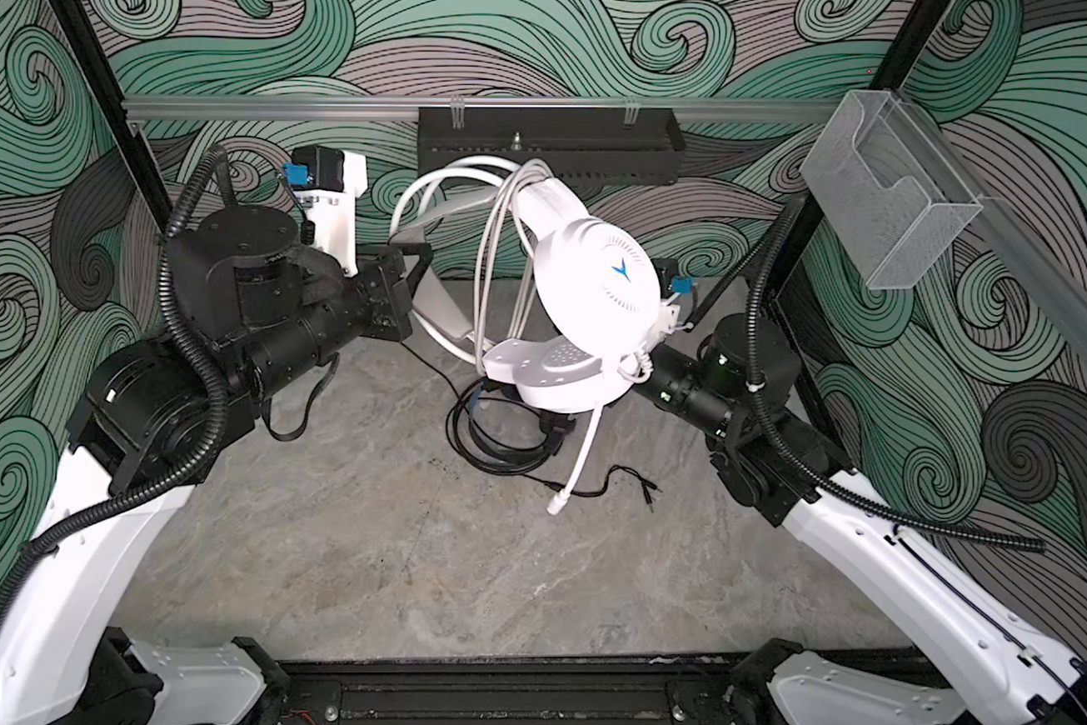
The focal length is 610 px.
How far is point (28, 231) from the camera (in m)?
0.80
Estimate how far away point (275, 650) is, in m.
0.80
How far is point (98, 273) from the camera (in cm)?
95.7
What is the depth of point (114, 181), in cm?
100.3
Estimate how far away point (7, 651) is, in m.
0.36
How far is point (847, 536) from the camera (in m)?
0.47
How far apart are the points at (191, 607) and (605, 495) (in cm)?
62.2
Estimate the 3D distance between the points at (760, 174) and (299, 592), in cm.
104.9
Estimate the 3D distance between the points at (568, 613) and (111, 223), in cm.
93.1
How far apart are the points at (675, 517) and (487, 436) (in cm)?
31.6
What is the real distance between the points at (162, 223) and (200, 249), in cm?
91.0
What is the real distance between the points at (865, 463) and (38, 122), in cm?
136.7
